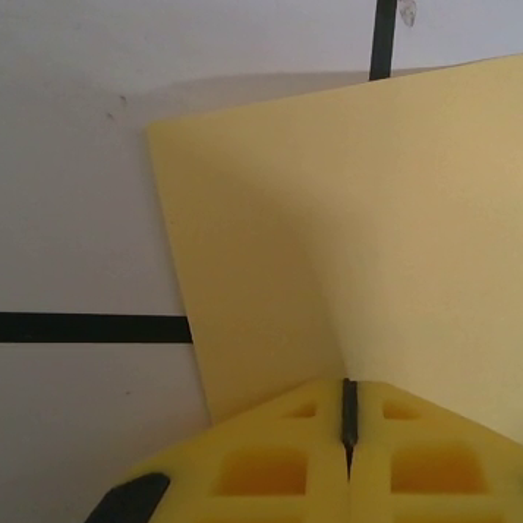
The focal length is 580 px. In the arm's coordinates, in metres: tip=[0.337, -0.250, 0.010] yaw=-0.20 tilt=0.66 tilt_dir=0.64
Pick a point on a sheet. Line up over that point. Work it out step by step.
Sheet: pixel (462, 226)
Where the gripper would land: (342, 405)
Offset right in the picture ≈ 0.025 m
Offset up in the picture ≈ 0.029 m
Picture right, in the arm's axes = (cos(yaw), sin(yaw)) = (cos(-0.20), sin(-0.20)) = (0.980, -0.199)
Picture up, in the arm's axes = (-sin(yaw), cos(yaw)) = (0.199, 0.980)
Move = offset right × picture right + offset up × picture up = 0.025 × (0.980, -0.199) + 0.029 × (0.199, 0.980) = (0.030, 0.023) m
Goal = tip + move = (0.337, -0.250) + (0.030, 0.023) = (0.367, -0.227) m
Length of the move = √(0.030² + 0.023²) = 0.038 m
Lined up before the move (within 0.02 m)? 0.038 ≥ 0.02, so no
